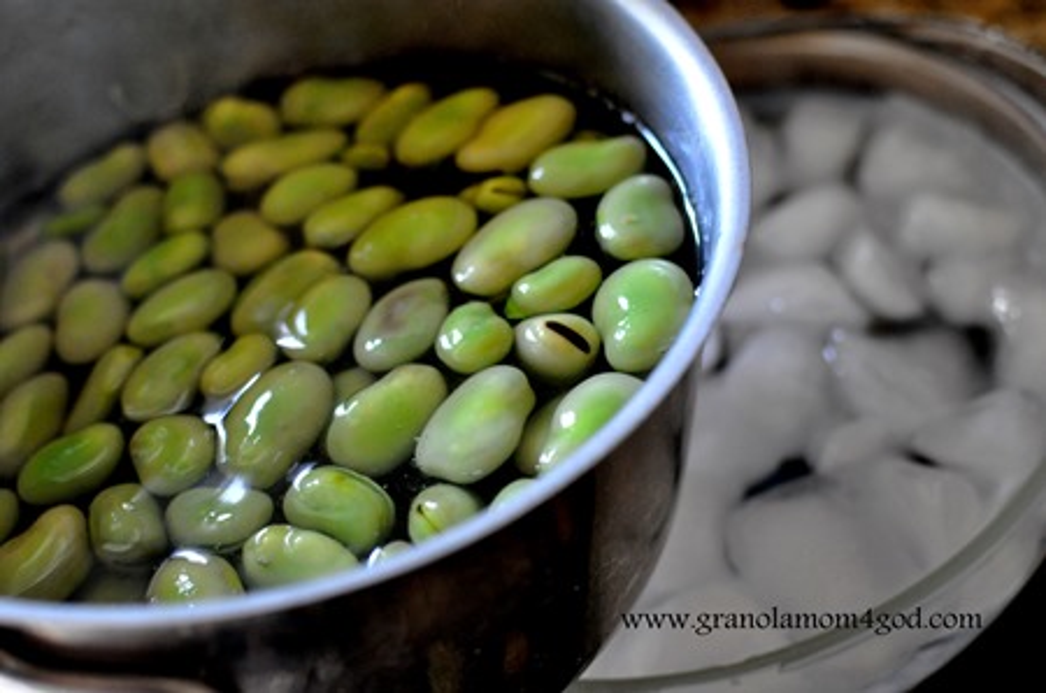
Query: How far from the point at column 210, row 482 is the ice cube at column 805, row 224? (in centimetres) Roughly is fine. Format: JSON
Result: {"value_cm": 17}
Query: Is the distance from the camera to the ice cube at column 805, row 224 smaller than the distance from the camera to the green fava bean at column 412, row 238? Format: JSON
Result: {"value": false}
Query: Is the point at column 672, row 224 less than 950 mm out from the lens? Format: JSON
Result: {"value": true}
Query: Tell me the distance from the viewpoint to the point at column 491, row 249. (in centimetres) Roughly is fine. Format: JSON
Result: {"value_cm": 41}
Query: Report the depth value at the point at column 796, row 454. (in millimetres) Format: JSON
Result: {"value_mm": 461}
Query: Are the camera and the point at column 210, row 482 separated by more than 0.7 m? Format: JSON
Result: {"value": false}
